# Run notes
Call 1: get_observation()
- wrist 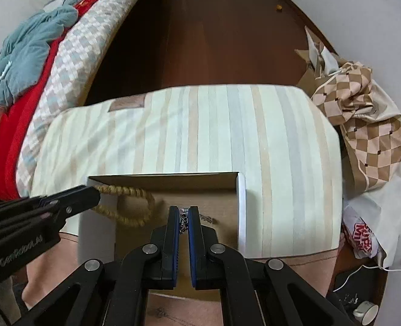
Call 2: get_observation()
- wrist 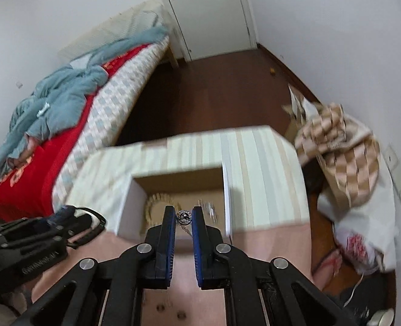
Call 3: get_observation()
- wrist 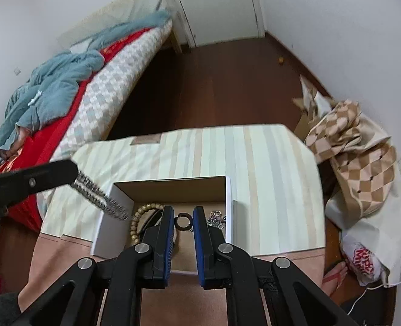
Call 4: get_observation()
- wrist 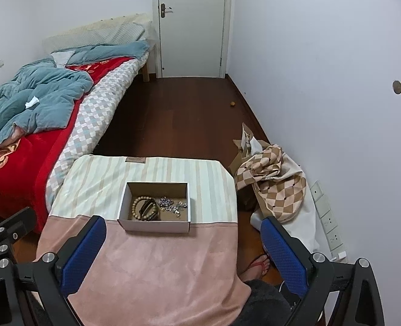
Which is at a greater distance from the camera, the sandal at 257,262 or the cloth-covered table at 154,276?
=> the sandal
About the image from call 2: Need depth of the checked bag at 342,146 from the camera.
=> roughly 55.3 centimetres
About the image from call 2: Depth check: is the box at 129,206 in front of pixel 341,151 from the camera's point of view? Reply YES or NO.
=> YES
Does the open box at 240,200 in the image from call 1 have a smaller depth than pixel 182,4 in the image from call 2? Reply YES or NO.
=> YES
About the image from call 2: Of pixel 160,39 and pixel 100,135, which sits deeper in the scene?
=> pixel 160,39
